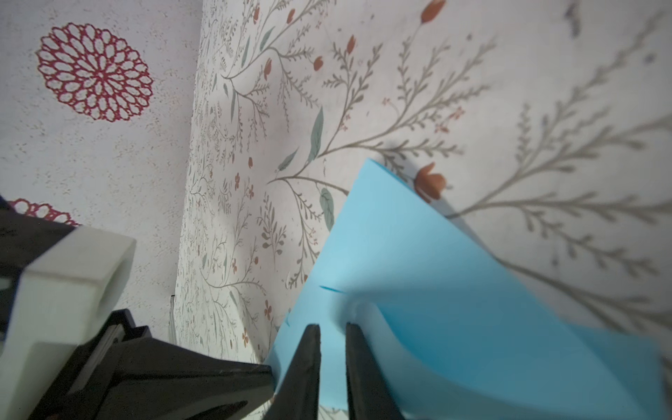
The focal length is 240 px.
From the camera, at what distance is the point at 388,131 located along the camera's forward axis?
9.1cm

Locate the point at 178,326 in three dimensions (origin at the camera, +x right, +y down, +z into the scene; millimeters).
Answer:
(-341, 250, 511)

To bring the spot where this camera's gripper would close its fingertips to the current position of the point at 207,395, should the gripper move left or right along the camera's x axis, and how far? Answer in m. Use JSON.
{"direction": "left", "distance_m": 0.065}

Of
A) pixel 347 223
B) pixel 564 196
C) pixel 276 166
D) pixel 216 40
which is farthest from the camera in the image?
pixel 216 40

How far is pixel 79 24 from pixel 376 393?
74.3 cm

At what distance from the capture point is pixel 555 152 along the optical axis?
53 mm

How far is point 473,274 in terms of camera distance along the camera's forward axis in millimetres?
64

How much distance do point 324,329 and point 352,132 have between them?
0.286 ft

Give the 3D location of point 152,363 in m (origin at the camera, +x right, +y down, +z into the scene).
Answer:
(-0.097, 0.080, 0.125)

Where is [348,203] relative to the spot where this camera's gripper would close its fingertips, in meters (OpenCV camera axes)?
(0.007, -0.051, 0.009)

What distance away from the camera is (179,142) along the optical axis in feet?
1.93

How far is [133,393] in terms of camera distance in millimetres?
112

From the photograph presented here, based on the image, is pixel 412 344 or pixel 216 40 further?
pixel 216 40

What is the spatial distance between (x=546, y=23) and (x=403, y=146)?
44 mm

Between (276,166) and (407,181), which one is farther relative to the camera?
(276,166)

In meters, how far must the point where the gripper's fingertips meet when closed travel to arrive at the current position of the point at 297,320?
0.04

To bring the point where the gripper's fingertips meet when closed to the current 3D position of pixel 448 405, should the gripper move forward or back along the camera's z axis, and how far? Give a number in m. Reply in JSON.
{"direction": "back", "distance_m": 0.028}

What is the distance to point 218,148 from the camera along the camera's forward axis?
12.45 inches

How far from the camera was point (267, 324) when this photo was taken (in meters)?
0.17

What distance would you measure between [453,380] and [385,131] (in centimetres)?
7.9

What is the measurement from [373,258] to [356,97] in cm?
6.7

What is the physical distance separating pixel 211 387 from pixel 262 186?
0.403 feet

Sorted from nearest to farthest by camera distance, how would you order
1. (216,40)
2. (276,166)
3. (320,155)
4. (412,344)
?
(412,344), (320,155), (276,166), (216,40)

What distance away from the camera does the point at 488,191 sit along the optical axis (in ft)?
0.21

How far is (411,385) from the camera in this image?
0.241 ft

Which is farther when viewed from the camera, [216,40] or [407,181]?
[216,40]

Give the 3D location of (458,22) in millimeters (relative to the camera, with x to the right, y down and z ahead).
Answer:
(38, -52, 72)
